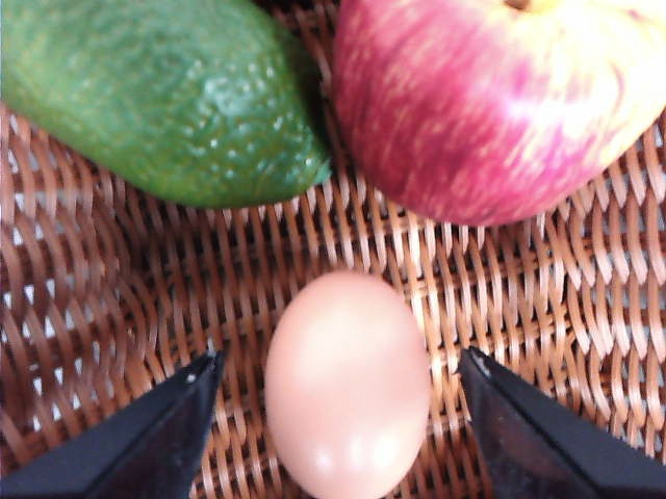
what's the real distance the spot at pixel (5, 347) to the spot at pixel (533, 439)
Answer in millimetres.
My estimate is 111 mm.

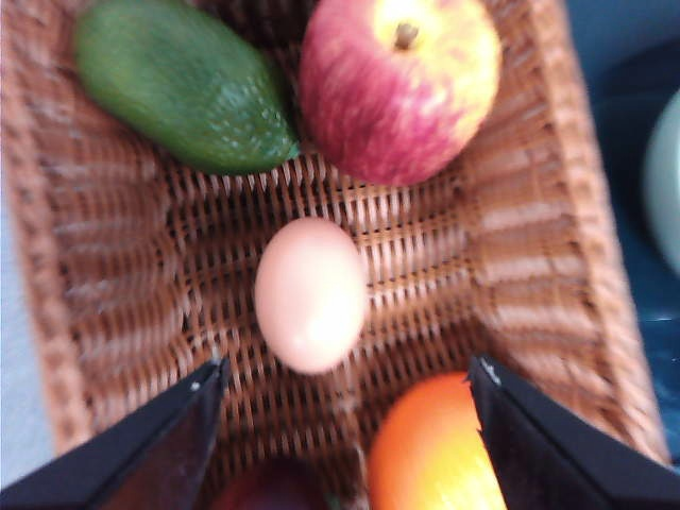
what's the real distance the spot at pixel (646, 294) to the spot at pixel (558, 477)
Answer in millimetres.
My estimate is 190 mm.

